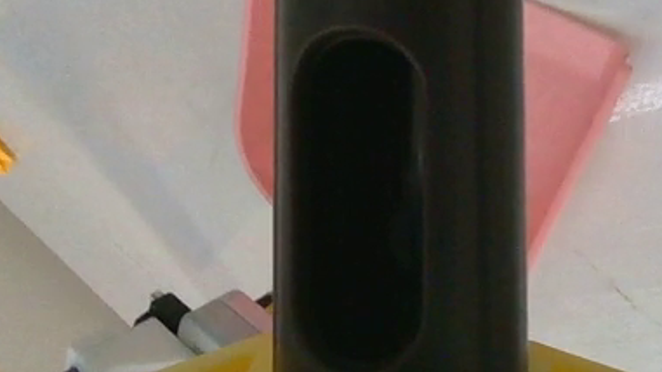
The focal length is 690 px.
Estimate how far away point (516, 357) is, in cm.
6.0
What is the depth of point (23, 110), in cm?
53.3
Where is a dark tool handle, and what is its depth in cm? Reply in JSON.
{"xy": [400, 216], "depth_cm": 5.9}
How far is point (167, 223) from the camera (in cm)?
51.9
